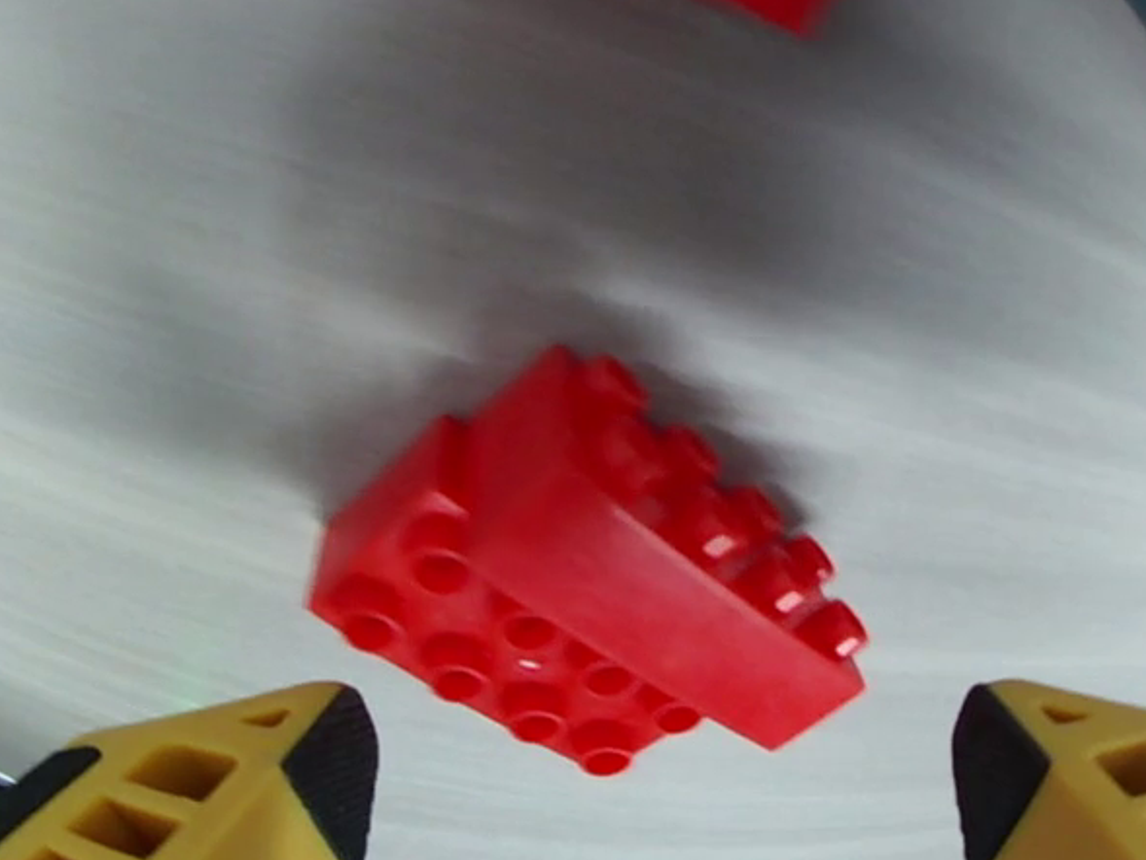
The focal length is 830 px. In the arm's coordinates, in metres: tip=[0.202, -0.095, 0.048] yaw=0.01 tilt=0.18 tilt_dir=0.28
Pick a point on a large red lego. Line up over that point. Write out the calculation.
Large red lego: pixel (586, 576)
Where the gripper would land: (635, 673)
Offset right in the picture ≈ -0.006 m
Offset up in the picture ≈ 0.018 m
Picture right, in the arm's axes = (cos(yaw), sin(yaw)) = (cos(0.01), sin(0.01)) = (1.000, 0.010)
Picture up, in the arm's axes = (-sin(yaw), cos(yaw)) = (-0.010, 1.000)
Move = offset right · picture right + offset up · picture up = -0.006 · (1.000, 0.010) + 0.018 · (-0.010, 1.000) = (-0.006, 0.018) m
Goal = tip + move = (0.202, -0.095) + (-0.006, 0.018) = (0.196, -0.077) m
Distance to move = √((-0.006)² + 0.018²) = 0.019 m
Already lined up (within 0.02 m)? 0.019 < 0.02, so yes
